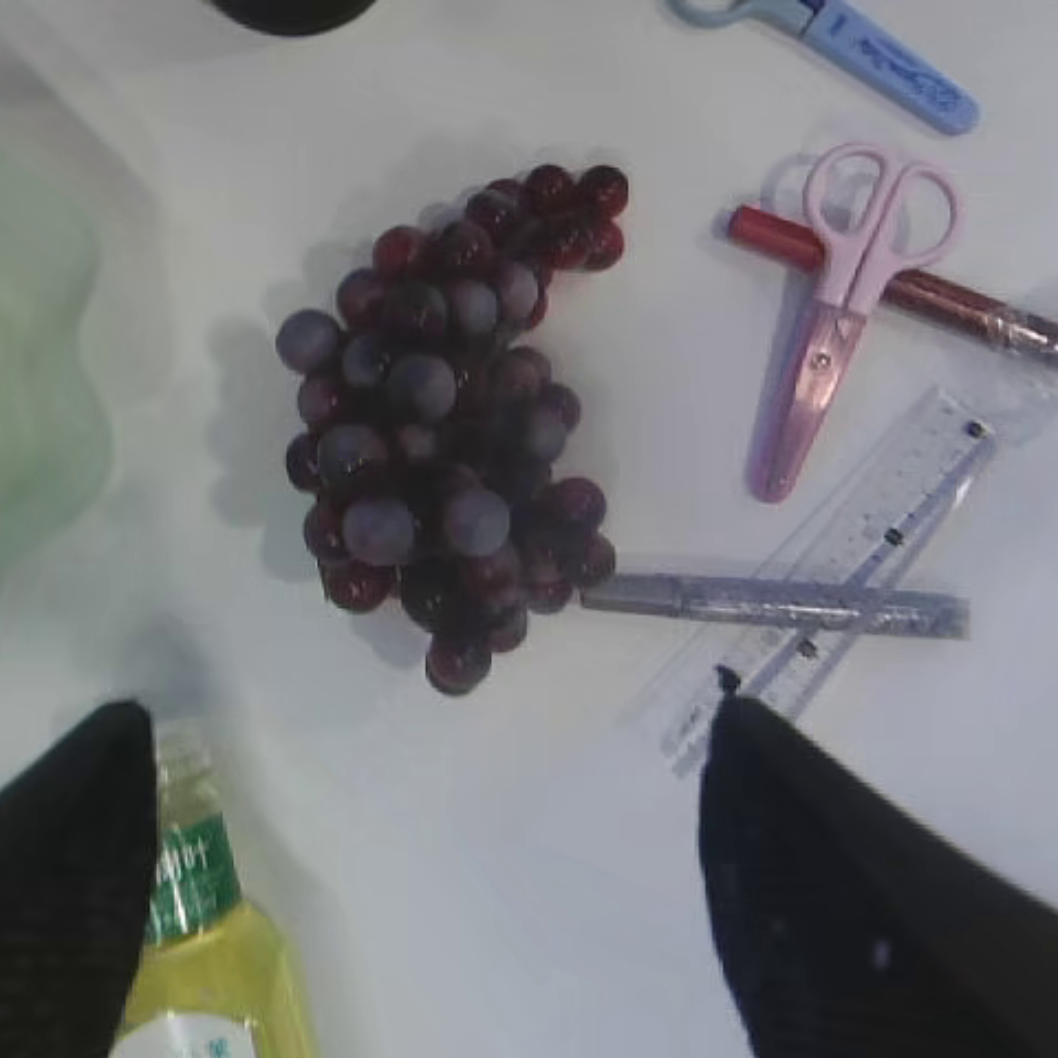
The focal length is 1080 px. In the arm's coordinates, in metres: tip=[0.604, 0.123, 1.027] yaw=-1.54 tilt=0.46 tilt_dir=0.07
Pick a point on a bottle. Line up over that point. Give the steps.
Bottle: at (219, 992)
Going straight down, the gripper lands at: (431, 662)
Gap right in the picture ≈ -0.060 m
Gap up in the picture ≈ -0.093 m
Picture right, in the arm's axes = (cos(yaw), sin(yaw)) = (cos(-1.54), sin(-1.54)) = (0.031, -1.000)
Picture up, in the arm's axes = (-sin(yaw), cos(yaw)) = (1.000, 0.031)
Move = gap right × picture right + gap up × picture up = -0.060 × (0.031, -1.000) + (-0.093) × (1.000, 0.031) = (-0.095, 0.057) m
Goal = tip + move = (0.604, 0.123) + (-0.095, 0.057) = (0.509, 0.180) m
Length of the move = √((-0.095)² + 0.057²) = 0.111 m
Lined up to begin with (within 0.02 m)? 0.111 ≥ 0.02, so no
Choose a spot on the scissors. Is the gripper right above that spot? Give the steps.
Scissors: at (904, 82)
Going straight down, the gripper lands at: (431, 662)
Gap right in the picture ≈ 0.165 m
Gap up in the picture ≈ 0.201 m
Picture right, in the arm's axes = (cos(yaw), sin(yaw)) = (cos(-1.54), sin(-1.54)) = (0.031, -1.000)
Picture up, in the arm's axes = (-sin(yaw), cos(yaw)) = (1.000, 0.031)
Move = gap right × picture right + gap up × picture up = 0.165 × (0.031, -1.000) + 0.201 × (1.000, 0.031) = (0.206, -0.159) m
Goal = tip + move = (0.604, 0.123) + (0.206, -0.159) = (0.810, -0.036) m
Length of the move = √(0.206² + (-0.159)²) = 0.260 m
Lined up (within 0.02 m)? 0.260 ≥ 0.02, so no
